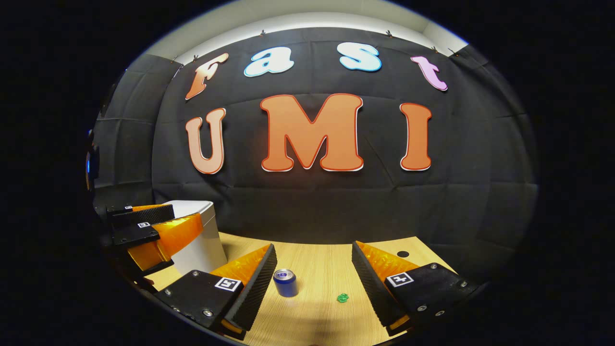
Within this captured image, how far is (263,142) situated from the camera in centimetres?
53.4

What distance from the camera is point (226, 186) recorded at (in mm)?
593

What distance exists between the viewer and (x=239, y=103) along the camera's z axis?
1.696 ft

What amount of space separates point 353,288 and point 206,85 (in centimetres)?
114.5

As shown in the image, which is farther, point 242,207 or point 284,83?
point 242,207

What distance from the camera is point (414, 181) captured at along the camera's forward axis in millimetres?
522

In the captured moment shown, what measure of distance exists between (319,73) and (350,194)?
56.1 cm

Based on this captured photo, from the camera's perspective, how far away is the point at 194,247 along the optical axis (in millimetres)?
293

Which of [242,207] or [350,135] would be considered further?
[242,207]

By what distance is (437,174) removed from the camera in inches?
19.75

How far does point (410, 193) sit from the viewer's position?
0.536m

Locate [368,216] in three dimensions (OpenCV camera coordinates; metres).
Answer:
(0.249, 0.183, 0.578)

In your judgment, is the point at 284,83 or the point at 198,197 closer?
the point at 284,83

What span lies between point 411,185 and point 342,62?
65.3cm

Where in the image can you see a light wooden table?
(317, 262)

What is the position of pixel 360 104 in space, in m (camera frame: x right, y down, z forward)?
(0.191, -0.302, 0.480)

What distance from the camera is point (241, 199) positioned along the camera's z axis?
23.78 inches

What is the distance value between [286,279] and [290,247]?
1.063 ft
